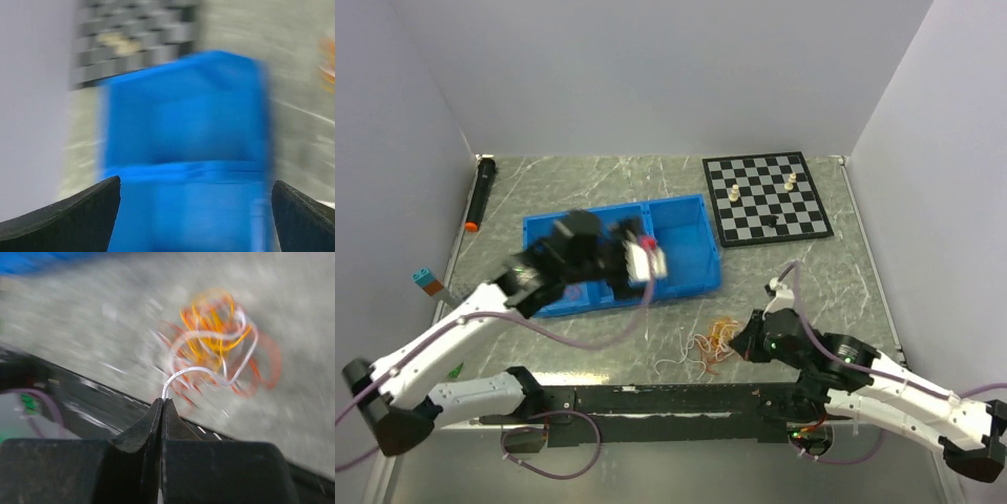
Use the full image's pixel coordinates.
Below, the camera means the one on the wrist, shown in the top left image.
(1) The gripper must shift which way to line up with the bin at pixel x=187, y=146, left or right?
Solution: left
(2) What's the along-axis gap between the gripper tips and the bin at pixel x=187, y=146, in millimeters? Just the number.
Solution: 222
